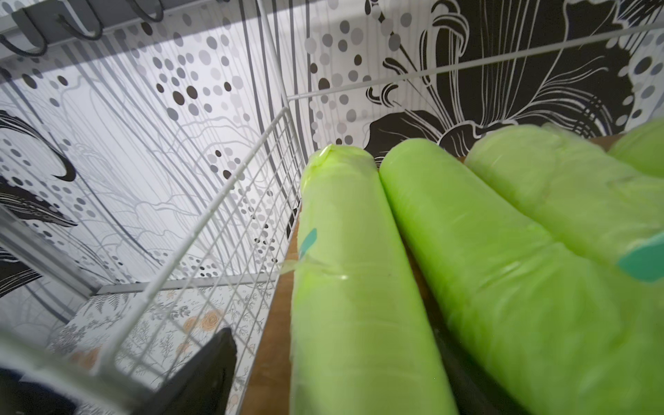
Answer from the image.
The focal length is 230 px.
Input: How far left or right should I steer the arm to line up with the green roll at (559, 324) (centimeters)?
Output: The side offset from the fingertips to the green roll at (559, 324) works out to 6.1 centimeters right.
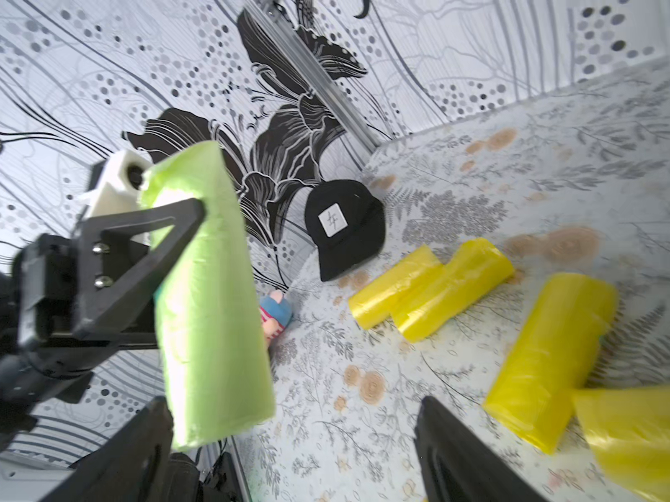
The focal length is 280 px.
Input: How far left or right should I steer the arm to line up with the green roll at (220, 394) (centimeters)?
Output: The side offset from the fingertips to the green roll at (220, 394) works out to 3.3 centimeters left.
